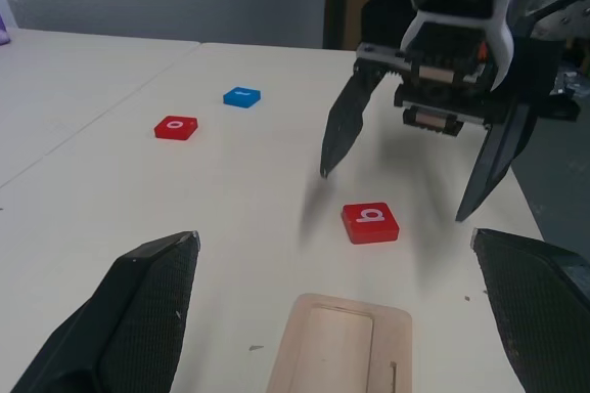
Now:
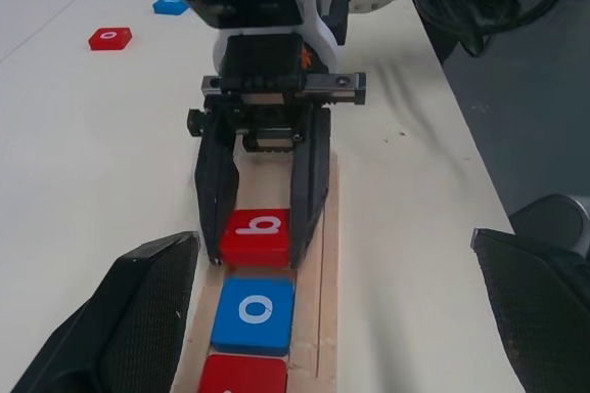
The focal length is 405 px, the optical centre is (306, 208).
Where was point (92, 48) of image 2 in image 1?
[157, 136]
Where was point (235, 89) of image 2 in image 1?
moved
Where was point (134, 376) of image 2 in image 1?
on the gripper
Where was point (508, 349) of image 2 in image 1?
on the gripper
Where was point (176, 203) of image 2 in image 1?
[223, 306]
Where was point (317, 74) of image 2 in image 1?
moved
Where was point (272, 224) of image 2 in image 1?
moved
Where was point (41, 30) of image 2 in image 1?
[116, 112]
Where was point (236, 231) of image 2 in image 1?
moved
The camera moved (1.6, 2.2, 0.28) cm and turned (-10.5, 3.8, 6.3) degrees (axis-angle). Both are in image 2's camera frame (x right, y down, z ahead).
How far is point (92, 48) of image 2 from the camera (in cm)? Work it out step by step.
In image 1: (157, 136)
Lens distortion: small
With the camera's turn undone = (157, 136) rotated by (10.5, -3.8, -6.3) degrees = (106, 73)
Parallax in y = 73 - 48 = 25 px
Pixels from centre = 73 - 208 = -135 px
Depth = (focal length · move down - pixels from centre · move ahead) / parallax = (405 · 2.2 - (-135) · 0.28) / 25 = (891 - (-37.8)) / 25 = 928.8 / 25 = 37.2 cm
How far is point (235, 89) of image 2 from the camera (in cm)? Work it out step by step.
In image 1: it moved, so can't triangulate
Depth ≈ 17.5 cm
